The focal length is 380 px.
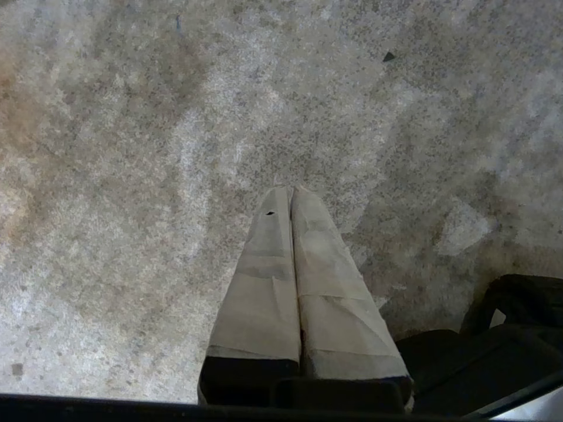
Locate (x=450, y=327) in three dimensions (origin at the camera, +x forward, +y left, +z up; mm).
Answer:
(543, -232, -162)

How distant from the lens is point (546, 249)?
0.522m

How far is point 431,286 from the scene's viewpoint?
0.527m

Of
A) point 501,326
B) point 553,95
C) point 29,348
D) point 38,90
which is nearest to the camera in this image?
point 501,326

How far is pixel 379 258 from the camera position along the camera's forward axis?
514 millimetres

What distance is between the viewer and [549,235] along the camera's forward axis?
51.7cm

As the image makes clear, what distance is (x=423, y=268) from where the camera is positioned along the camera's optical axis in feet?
1.708

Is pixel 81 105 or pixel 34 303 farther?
pixel 34 303

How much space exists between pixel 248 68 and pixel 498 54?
29.2cm

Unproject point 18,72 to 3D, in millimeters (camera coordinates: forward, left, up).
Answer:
(437, 320, 169)

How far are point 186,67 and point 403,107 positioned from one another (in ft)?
0.872

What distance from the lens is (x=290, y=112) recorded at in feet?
1.528

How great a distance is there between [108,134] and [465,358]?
0.455m

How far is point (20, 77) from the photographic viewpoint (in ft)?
1.439

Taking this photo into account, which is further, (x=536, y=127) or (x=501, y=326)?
(x=536, y=127)

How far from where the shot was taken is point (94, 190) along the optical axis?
0.474 metres

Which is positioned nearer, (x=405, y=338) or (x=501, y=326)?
(x=501, y=326)

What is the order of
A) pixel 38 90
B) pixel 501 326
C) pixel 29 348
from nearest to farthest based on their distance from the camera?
pixel 501 326 < pixel 38 90 < pixel 29 348

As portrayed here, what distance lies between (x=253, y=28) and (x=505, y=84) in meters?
0.305

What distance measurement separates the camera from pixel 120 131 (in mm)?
459

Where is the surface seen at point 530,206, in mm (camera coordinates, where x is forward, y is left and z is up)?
(507, -315, 6)

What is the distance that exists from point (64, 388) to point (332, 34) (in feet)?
2.018
